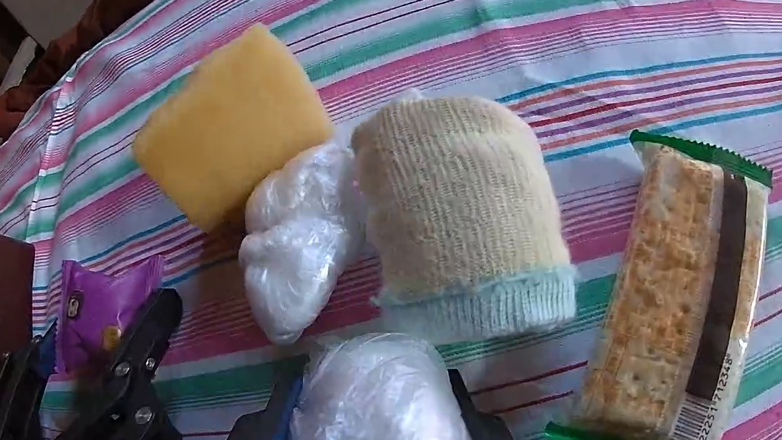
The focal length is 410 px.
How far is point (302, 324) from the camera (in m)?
0.11
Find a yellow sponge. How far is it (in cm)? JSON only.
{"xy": [233, 135], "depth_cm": 12.6}
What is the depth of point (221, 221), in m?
0.15
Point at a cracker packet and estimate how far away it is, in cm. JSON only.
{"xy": [682, 300], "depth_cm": 8.8}
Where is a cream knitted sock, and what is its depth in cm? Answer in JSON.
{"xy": [464, 221], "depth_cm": 9.5}
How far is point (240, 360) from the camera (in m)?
0.15
